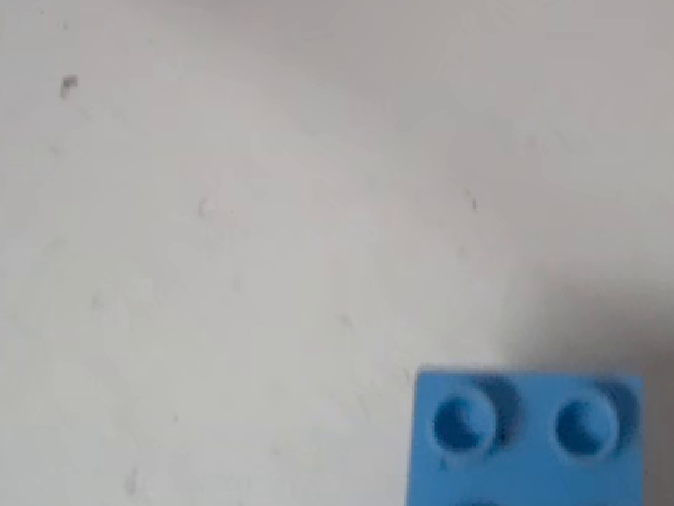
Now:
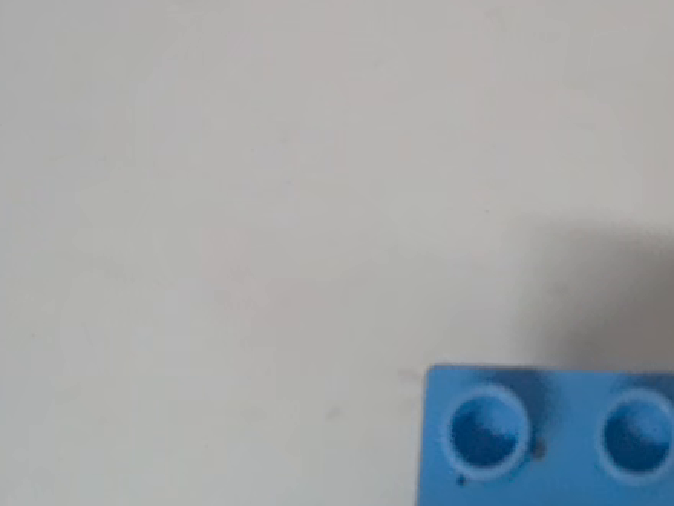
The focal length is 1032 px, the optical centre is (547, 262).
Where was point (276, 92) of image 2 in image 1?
out of view
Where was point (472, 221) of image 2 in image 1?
out of view
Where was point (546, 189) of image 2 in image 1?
out of view
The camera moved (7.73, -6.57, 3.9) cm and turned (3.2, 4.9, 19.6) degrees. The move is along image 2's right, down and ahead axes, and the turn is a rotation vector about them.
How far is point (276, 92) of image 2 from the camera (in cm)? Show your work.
Match in image 1: out of view, so can't triangulate
Depth ≈ 14.3 cm
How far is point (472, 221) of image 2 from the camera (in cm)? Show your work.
Match in image 1: out of view, so can't triangulate
Depth ≈ 13.9 cm
